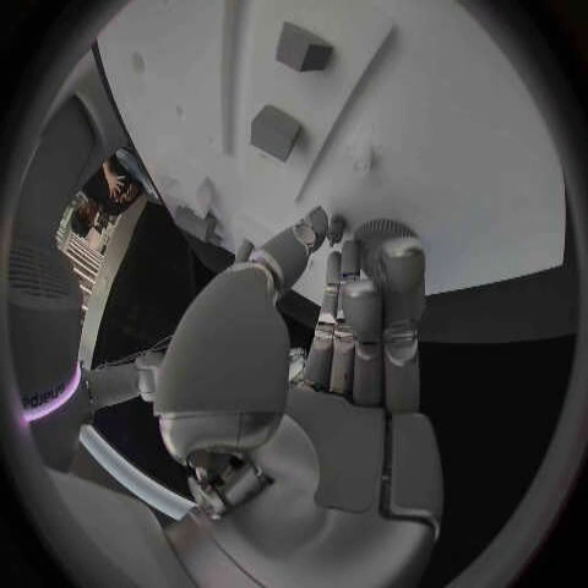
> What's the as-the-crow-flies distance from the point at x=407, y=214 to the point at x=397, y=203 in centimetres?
1.1
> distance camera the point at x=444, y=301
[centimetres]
17.1
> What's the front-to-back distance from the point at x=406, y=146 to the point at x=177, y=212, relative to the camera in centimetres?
13.7
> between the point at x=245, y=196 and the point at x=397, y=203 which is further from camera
point at x=245, y=196
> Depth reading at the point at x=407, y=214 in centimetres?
9.9
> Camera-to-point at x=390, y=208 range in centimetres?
10.3
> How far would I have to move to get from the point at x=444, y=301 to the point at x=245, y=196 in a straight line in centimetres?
26.1
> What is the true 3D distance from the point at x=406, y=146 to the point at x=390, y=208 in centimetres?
4.2
